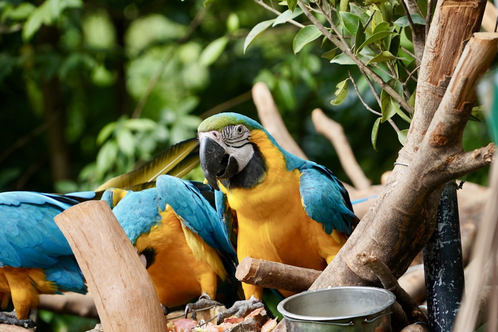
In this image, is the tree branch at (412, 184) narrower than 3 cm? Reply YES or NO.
NO

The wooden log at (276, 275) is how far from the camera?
117.0 cm

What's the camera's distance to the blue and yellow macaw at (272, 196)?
130.2 cm

